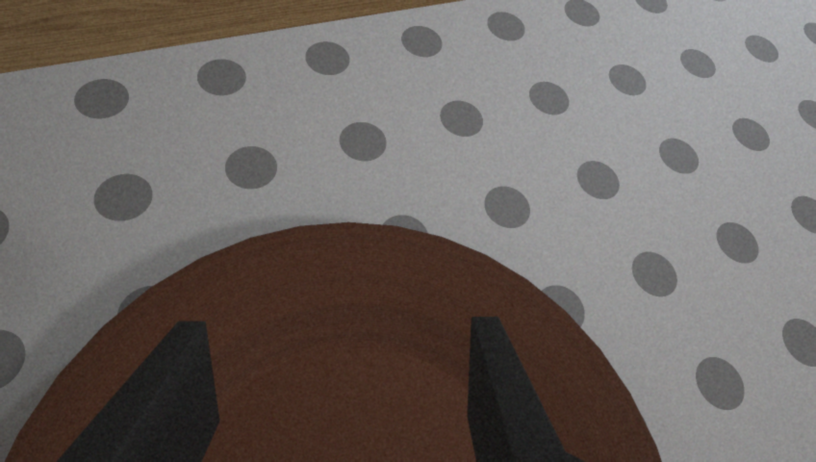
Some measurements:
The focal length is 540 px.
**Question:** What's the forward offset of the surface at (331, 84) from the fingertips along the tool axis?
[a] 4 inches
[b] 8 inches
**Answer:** b

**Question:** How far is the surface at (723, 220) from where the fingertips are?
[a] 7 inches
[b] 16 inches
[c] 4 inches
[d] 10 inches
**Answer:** d

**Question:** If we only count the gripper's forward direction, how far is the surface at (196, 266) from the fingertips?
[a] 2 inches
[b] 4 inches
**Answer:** b

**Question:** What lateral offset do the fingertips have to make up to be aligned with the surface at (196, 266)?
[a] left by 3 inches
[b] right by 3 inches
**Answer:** a

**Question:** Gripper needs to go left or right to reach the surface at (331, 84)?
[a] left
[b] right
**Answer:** a

